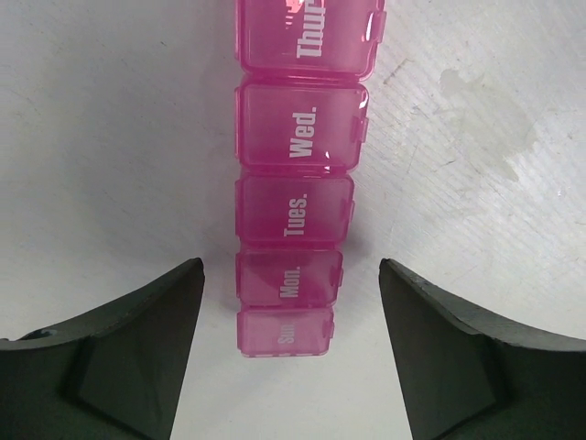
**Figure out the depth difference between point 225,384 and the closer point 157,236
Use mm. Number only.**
49

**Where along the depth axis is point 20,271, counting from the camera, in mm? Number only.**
149

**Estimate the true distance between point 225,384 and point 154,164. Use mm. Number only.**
128

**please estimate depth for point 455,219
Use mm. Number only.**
157

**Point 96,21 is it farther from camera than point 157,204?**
nope

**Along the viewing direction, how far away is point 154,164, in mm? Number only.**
132

